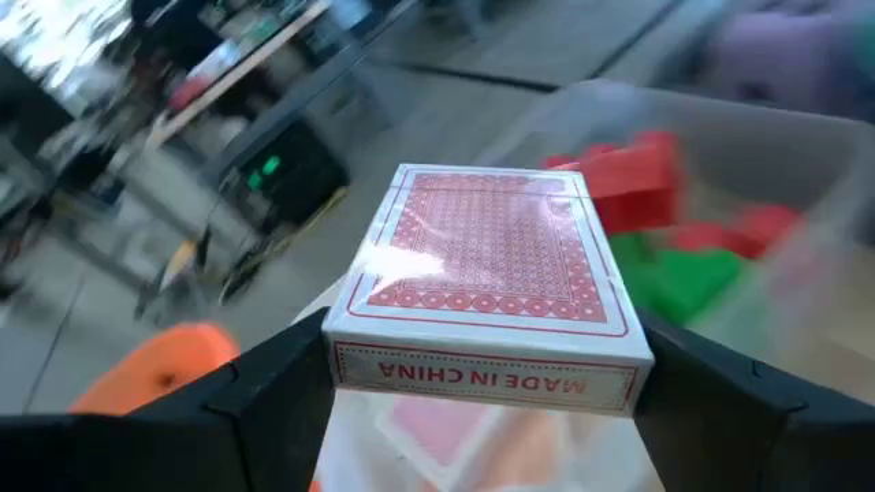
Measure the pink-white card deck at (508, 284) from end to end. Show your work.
True size ≈ 6.1 cm
Edge pixels: (351, 271), (626, 295)
Size in the image = √((626 − 351)² + (295 − 271)²) = 276 px
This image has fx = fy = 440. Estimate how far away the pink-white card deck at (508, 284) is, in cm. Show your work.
Distance from the camera = focal length × true size ÷ size in the image = 440 × 6.1 ÷ 276 = 9.7 cm
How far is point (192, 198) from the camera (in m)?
3.11
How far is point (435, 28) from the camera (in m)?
4.20
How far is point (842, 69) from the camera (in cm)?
22.6
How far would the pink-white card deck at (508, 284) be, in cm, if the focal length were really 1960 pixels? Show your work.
Distance from the camera = focal length × true size ÷ size in the image = 1960 × 6.1 ÷ 276 = 43.3 cm
